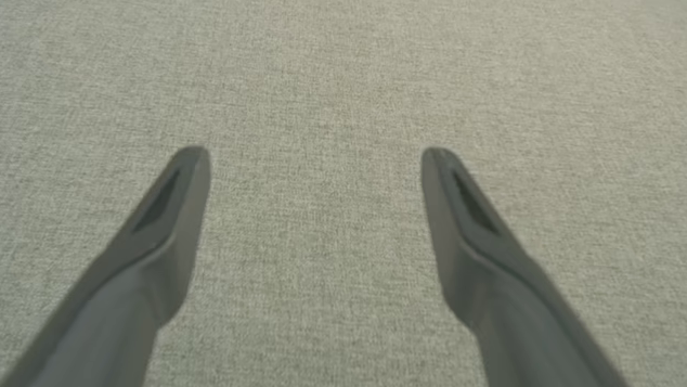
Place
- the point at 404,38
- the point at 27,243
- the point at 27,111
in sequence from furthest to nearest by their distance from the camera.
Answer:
1. the point at 404,38
2. the point at 27,111
3. the point at 27,243

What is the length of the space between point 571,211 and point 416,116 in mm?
74

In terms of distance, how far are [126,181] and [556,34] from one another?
0.26 metres

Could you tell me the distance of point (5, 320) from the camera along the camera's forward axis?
0.500 feet

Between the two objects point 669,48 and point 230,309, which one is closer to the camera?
point 230,309

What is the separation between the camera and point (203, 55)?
242 mm

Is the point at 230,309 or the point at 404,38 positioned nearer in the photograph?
the point at 230,309

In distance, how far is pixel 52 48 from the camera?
0.23m

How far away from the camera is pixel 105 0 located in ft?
0.86

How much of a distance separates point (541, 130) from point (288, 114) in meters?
0.12

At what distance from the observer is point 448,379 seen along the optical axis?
170 mm

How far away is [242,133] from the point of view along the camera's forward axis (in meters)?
0.21

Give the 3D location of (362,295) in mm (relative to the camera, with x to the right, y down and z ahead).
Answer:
(6, 33, 180)

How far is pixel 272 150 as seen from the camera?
0.693 feet

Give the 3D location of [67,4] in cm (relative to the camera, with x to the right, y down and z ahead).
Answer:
(-14.1, -9.6, 25.4)

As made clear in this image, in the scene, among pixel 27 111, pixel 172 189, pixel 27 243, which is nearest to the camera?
pixel 172 189

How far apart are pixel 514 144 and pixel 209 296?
14.6 cm

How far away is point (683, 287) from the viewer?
20.7 cm

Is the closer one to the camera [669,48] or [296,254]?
[296,254]

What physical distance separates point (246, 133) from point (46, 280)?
91mm

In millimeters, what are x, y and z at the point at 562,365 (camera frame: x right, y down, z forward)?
(28, 22, 72)

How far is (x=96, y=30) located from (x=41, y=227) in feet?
0.38

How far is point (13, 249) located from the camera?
165 mm
